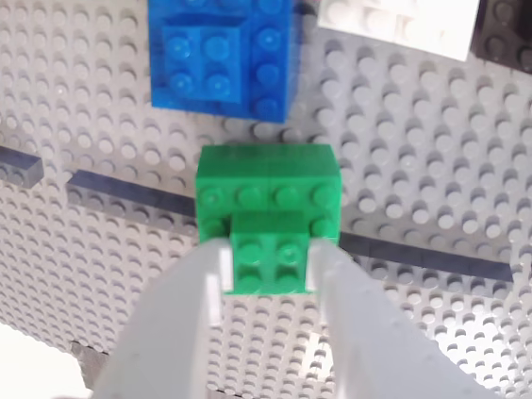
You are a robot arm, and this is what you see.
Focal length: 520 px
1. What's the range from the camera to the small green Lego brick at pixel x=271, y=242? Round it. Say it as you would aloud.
Four inches.
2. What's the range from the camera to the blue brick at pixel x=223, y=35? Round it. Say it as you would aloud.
Four inches.
